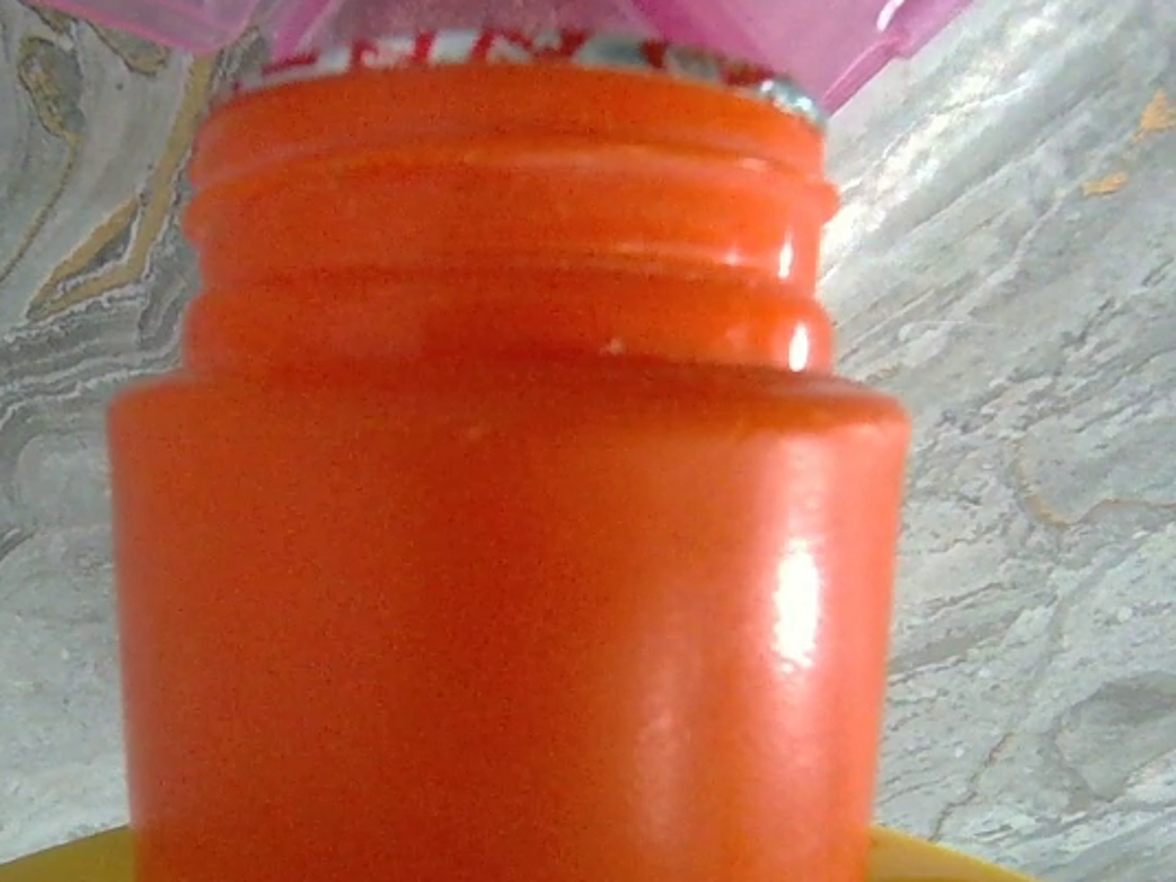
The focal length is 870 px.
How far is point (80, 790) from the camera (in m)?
0.165
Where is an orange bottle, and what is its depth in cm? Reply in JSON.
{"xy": [508, 493], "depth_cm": 4.8}
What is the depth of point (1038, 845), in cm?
18.1
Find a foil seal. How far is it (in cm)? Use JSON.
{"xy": [588, 49], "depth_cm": 5.2}
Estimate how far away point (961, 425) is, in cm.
11.9
